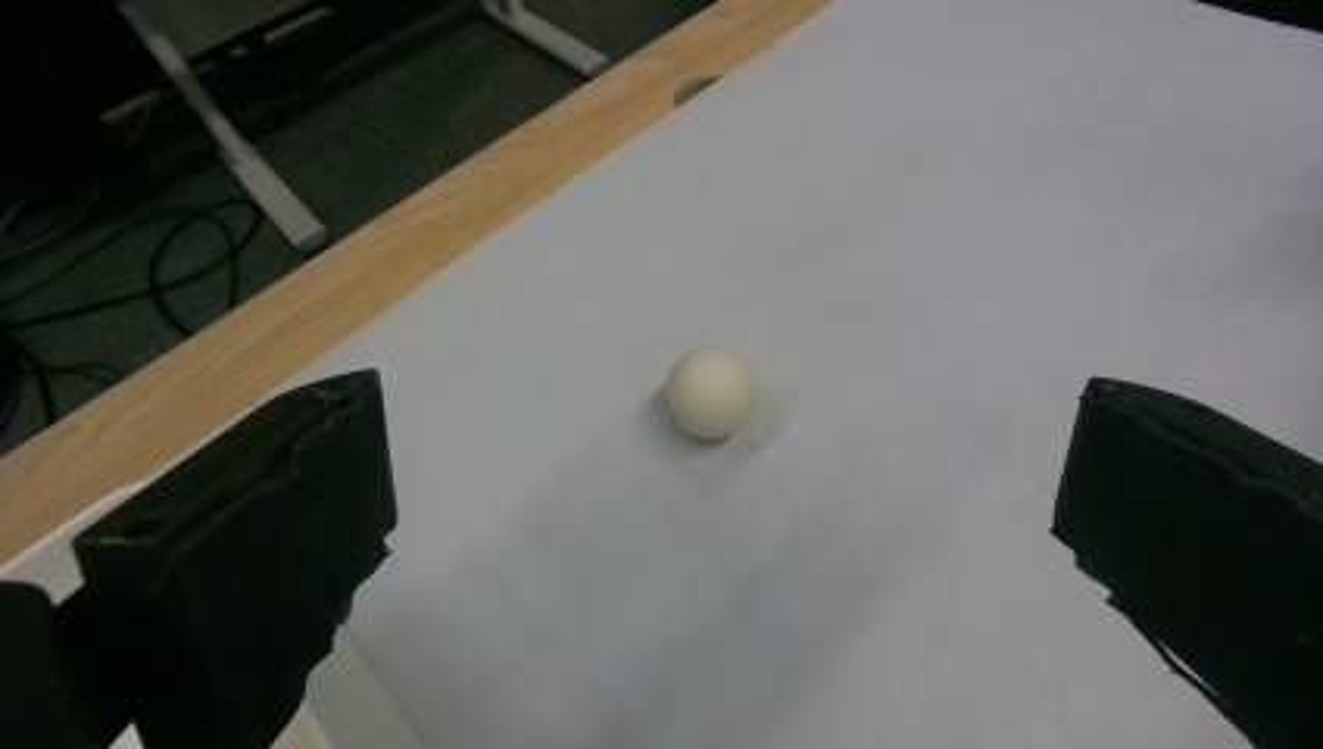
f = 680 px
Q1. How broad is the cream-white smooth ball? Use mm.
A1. Around 38 mm.

